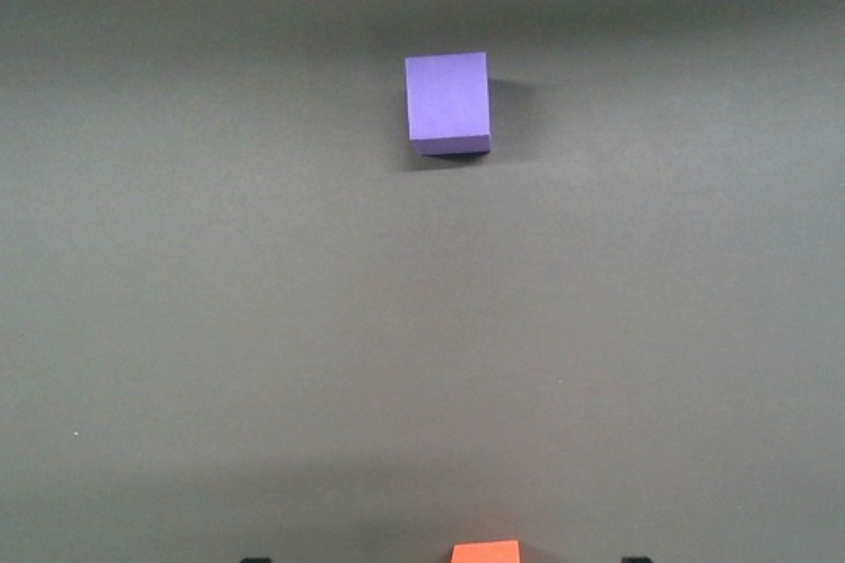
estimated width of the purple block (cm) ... 6.0
